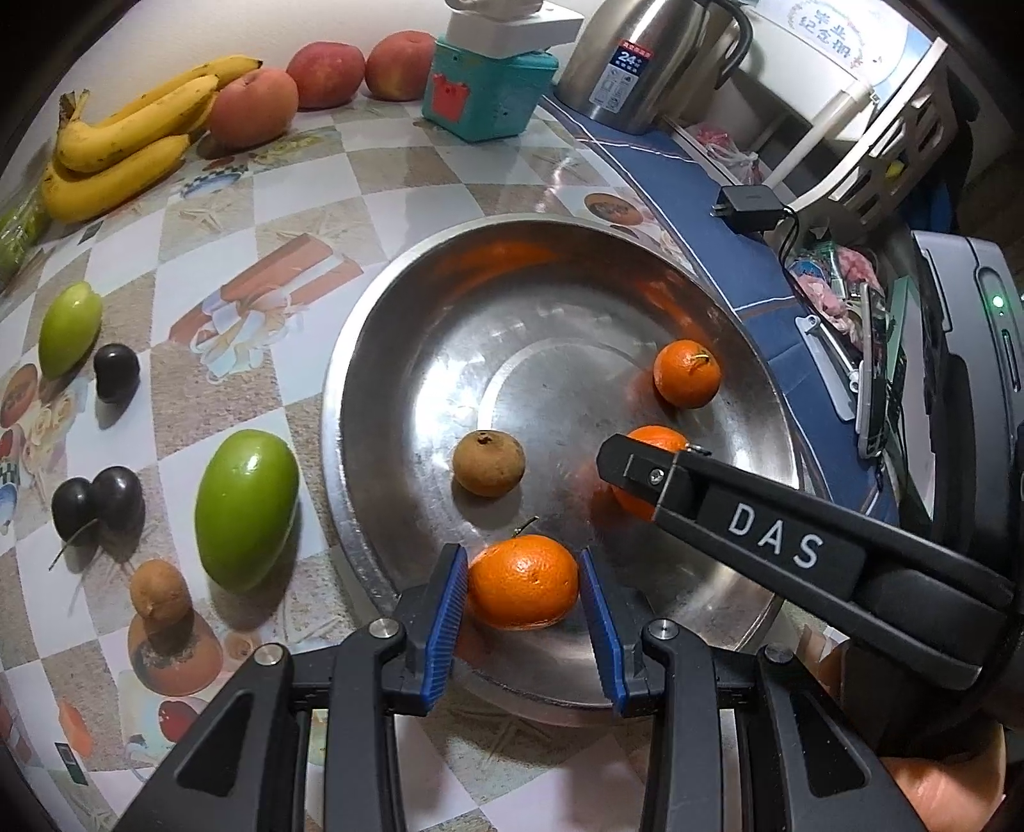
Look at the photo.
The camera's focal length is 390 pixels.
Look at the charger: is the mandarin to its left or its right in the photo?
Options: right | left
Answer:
left
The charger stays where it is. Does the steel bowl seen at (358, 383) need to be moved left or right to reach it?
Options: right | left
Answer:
right
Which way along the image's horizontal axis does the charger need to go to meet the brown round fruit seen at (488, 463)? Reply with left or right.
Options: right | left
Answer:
left
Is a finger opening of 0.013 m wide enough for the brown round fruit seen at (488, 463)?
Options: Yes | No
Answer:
No
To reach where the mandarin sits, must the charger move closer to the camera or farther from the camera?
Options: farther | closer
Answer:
closer
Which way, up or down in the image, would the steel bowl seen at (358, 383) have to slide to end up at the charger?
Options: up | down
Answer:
up
